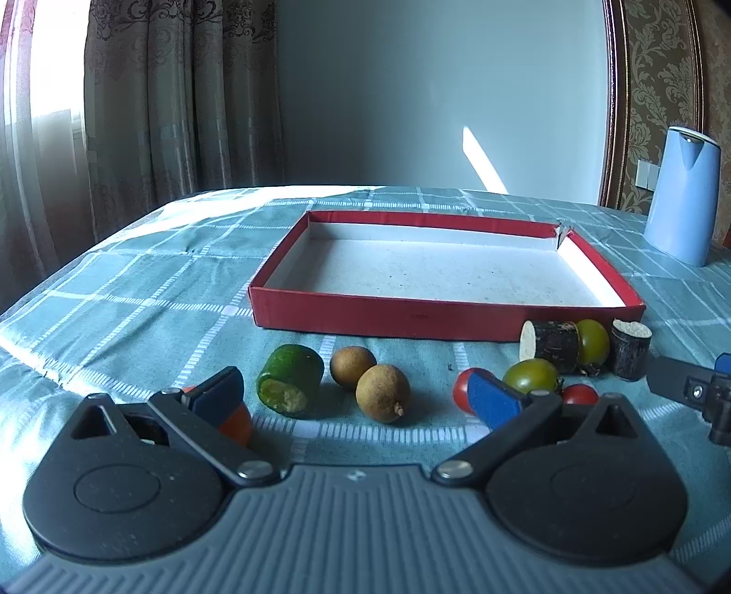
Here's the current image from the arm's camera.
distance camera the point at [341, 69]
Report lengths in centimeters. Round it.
About 108 centimeters
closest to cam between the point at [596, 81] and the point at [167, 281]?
The point at [167, 281]
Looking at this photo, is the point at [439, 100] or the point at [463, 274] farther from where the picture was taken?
The point at [439, 100]
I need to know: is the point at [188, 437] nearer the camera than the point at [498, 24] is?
Yep
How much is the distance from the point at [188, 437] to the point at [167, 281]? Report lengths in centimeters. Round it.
About 29 centimeters
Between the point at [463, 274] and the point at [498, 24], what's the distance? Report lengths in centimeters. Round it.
About 108 centimeters
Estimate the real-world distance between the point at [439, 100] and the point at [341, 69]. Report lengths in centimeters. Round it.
About 39 centimeters
